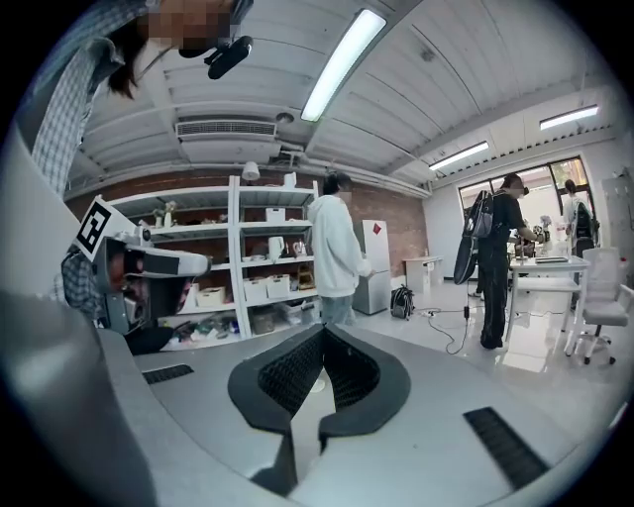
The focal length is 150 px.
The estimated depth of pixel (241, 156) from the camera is six feet.
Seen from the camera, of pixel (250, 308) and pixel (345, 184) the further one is pixel (250, 308).
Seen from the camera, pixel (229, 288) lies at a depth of six feet.
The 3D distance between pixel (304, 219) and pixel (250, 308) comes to five feet.
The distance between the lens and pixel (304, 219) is eight feet.
